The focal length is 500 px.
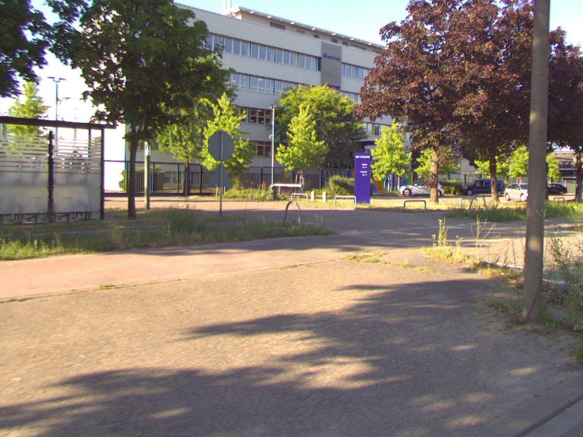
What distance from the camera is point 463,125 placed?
25.1 m

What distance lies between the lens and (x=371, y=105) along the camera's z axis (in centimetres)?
2438

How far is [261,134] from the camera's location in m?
57.9

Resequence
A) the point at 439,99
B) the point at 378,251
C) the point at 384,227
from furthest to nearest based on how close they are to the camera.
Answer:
the point at 439,99 → the point at 384,227 → the point at 378,251

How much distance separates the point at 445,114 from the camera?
23.8 metres

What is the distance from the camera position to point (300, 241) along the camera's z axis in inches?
408

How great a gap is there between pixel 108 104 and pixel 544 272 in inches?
473

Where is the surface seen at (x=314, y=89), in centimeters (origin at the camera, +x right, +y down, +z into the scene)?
(257, -1352, 5355)

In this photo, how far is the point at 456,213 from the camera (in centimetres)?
1773

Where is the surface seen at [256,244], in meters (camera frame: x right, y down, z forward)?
(-0.67, 0.47, 9.85)

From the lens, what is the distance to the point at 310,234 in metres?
11.4

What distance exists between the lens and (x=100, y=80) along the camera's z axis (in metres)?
12.6

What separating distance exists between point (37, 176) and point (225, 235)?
7.74 metres

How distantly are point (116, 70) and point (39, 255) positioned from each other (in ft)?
25.2

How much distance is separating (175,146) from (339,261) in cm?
3989

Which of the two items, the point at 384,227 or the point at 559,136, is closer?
the point at 384,227

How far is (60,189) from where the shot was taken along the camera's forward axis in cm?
1547

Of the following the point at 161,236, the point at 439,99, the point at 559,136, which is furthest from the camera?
the point at 559,136

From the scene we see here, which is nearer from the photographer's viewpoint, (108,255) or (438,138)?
(108,255)

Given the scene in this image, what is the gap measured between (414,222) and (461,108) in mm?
10684

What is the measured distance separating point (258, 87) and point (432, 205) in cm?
4720

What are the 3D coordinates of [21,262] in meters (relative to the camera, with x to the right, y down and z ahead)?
(-3.95, 0.61, 7.58)

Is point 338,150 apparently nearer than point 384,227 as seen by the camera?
No
